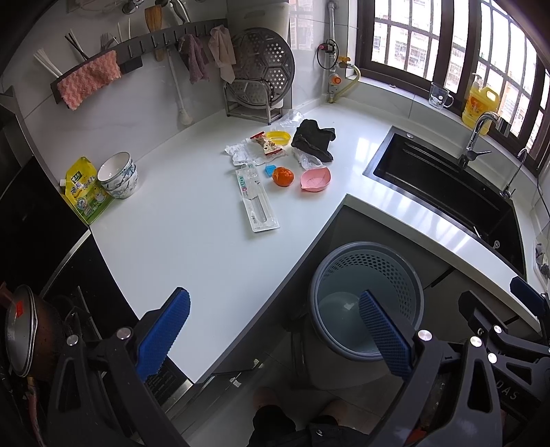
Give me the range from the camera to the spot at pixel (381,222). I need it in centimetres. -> Roughly 44.9 centimetres
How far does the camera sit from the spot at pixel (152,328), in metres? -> Roughly 0.070 metres
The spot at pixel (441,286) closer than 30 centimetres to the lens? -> No
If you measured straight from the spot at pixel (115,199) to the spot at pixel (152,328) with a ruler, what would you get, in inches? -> Roughly 24.7 inches
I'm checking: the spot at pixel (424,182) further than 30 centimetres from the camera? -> Yes
